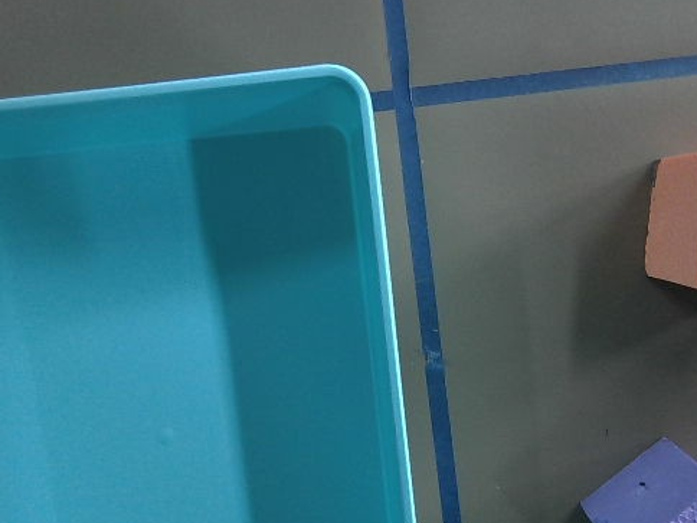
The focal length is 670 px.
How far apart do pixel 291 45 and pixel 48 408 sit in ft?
0.727

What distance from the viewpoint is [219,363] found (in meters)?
0.350

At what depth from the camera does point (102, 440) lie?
0.354 meters

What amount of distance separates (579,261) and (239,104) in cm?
19.0

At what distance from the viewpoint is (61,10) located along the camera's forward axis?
1.093 feet

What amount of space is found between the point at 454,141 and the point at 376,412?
0.479 ft

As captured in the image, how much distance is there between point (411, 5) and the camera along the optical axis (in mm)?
331

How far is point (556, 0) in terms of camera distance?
0.329m

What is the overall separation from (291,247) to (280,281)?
19 mm

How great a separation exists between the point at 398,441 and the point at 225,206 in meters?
0.153

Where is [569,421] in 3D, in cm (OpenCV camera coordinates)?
(11.8, 8.6, 35.2)

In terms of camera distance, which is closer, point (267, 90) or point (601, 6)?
point (267, 90)

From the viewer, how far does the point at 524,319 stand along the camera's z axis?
0.346 metres

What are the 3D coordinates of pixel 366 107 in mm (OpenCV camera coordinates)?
(6, -54, 236)

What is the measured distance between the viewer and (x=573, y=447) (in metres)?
0.354

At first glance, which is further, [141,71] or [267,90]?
[141,71]

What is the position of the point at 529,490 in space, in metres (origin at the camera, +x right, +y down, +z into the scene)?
(0.097, 0.124, 0.356)

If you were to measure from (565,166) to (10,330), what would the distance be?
0.962ft

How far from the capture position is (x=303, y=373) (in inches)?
13.77

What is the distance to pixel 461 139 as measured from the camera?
337mm
